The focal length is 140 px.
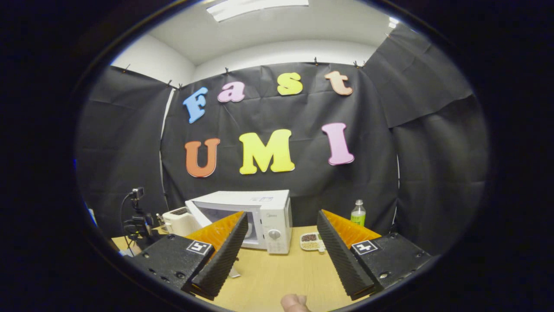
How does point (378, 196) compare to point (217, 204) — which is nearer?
point (217, 204)

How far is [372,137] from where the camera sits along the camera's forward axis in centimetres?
70.2

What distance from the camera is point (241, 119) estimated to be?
882 mm

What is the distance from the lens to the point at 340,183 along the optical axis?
0.731m

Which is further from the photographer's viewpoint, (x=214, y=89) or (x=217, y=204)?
(x=214, y=89)

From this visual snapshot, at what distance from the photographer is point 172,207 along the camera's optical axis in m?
0.759

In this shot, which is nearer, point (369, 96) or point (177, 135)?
point (369, 96)

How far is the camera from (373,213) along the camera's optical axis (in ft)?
2.184

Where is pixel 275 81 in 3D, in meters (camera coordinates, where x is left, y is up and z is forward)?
(0.023, 0.648, 0.879)

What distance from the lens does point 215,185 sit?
0.855 meters

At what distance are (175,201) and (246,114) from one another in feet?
2.945

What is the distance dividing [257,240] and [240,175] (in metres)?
0.475

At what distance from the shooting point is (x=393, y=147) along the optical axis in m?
0.649

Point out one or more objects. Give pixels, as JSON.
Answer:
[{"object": "wooden table", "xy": [281, 273]}]

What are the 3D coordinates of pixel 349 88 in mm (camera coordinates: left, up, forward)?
(-498, 558, 757)

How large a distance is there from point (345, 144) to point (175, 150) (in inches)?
45.77

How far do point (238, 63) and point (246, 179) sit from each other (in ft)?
3.957

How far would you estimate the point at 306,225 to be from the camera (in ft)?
2.366
